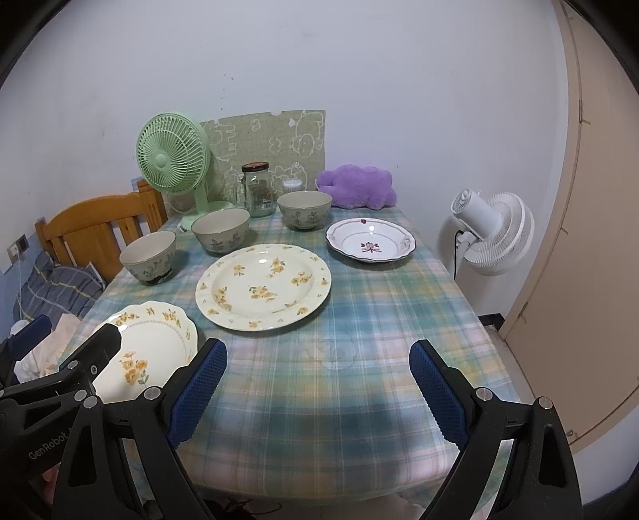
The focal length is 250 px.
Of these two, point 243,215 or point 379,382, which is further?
point 243,215

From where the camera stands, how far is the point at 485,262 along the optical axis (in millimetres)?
596

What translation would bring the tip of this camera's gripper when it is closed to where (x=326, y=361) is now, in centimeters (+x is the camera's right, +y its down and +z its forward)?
(1.0, 6.7, 14.9)

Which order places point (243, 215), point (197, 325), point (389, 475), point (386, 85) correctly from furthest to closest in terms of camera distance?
point (386, 85) > point (243, 215) > point (197, 325) > point (389, 475)

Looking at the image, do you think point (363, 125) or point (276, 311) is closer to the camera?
point (276, 311)

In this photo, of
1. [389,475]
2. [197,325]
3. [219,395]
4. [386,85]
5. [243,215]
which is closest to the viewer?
[389,475]

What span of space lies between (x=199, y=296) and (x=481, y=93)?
0.966m

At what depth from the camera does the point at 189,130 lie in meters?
0.413

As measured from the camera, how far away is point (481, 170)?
2.208 feet

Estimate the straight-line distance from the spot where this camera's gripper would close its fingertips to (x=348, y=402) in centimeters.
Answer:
14.8

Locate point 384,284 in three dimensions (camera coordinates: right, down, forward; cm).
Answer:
(10.9, 1.7, 39.4)

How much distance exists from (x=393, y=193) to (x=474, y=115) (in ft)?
1.404

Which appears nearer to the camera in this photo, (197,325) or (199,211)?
(197,325)

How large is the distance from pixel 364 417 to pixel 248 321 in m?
0.173

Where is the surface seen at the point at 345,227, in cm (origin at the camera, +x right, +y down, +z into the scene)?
(5.9, -9.9, 51.4)

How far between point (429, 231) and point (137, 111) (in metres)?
1.096

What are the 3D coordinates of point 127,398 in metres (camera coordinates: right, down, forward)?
(-0.233, 0.153, 0.205)

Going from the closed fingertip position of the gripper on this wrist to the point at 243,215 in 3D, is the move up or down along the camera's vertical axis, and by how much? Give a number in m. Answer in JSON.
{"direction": "up", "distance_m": 0.159}

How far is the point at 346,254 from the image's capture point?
16.14 inches

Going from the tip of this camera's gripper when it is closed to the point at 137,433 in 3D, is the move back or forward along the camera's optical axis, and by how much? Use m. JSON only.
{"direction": "back", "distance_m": 0.083}

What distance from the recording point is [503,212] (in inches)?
22.82

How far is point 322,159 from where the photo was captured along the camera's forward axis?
66.9 centimetres

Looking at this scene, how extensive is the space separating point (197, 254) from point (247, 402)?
358mm

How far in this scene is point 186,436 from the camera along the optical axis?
6.4 cm

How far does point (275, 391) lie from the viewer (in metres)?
0.245

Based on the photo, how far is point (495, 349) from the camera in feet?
0.881

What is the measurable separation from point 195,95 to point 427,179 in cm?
77.1
